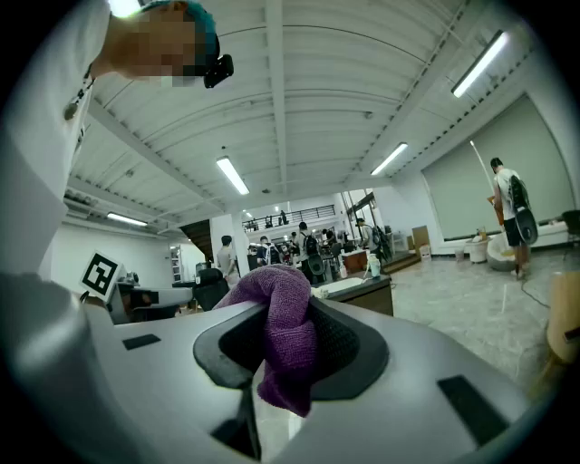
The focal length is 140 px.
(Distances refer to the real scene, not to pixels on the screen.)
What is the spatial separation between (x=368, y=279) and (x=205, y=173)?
3075 mm

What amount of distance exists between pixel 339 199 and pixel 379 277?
3.77 m

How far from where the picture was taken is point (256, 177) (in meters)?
2.87

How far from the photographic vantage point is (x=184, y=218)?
3803 millimetres

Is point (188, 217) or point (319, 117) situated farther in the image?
point (188, 217)

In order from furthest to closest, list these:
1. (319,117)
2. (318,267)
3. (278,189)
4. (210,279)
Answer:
(278,189) → (318,267) → (319,117) → (210,279)

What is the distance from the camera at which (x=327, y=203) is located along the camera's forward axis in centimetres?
454.0

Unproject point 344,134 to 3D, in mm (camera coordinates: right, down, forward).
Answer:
(931, -1697, 2002)

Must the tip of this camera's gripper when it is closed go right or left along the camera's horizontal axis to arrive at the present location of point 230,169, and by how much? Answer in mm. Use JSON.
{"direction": "left", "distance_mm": 939}

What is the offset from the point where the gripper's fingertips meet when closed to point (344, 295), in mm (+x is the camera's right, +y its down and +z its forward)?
(447, 472, 921)

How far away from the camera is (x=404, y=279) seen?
242.3 centimetres

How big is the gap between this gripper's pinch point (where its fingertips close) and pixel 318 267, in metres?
3.01

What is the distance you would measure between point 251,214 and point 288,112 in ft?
10.63

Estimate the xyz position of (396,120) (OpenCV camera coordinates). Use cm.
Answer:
(174.0, -184.0, 155.4)

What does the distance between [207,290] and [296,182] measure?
3150mm

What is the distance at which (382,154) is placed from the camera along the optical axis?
2.62m

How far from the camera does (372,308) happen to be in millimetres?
1018

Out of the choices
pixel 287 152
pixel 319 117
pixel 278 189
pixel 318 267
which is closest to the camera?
pixel 319 117

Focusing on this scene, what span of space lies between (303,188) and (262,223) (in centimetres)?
166.1

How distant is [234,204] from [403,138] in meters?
4.60

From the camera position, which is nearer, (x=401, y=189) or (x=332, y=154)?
(x=332, y=154)

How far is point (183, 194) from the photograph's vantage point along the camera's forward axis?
266.1cm

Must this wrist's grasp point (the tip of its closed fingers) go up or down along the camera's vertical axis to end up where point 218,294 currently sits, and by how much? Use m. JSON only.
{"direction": "down", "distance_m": 0.679}

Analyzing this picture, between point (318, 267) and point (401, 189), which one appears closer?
point (318, 267)

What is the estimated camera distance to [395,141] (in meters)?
2.19

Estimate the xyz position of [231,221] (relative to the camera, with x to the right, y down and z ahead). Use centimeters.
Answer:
(-177.4, -31.4, 388.4)

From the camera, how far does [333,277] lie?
4.802 ft
